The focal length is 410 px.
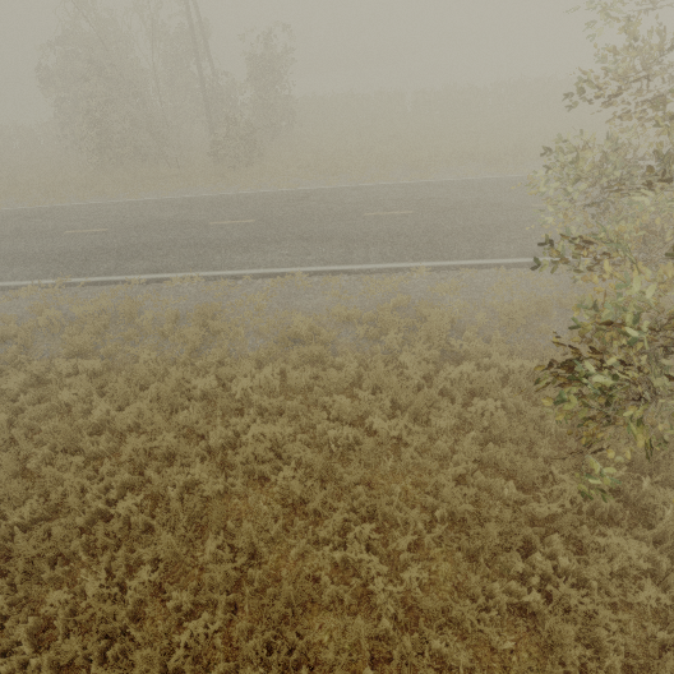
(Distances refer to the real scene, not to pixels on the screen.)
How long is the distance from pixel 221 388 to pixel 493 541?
571 cm

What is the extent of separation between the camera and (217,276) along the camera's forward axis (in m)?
12.5

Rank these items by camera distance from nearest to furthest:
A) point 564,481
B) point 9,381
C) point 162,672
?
point 162,672 → point 564,481 → point 9,381

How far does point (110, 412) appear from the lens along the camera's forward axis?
8286 mm

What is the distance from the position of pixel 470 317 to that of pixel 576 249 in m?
4.83

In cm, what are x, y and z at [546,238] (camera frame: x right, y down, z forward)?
(291, -138, 589)

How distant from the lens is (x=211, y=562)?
6.02m

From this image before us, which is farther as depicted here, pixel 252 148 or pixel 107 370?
pixel 252 148

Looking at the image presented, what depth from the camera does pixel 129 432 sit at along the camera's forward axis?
8.21m

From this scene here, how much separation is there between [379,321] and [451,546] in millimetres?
4963

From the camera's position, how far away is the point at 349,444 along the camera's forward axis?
7.57 m

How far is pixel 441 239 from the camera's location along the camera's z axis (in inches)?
525

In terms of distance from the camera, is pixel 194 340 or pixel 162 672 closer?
pixel 162 672

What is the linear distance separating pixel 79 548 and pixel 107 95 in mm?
22477

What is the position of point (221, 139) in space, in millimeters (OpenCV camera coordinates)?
(-5987, -10138, 20834)

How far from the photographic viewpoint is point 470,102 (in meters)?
27.7

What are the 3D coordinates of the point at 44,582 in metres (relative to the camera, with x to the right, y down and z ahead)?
(-4.48, 3.75, 5.93)

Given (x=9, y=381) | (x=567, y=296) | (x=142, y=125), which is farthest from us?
(x=142, y=125)

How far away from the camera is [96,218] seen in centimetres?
1648

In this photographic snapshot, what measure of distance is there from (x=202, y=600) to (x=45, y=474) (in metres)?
3.96

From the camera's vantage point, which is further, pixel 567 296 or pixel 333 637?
pixel 567 296

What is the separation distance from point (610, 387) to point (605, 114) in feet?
89.6

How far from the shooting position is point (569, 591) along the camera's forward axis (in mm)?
5299
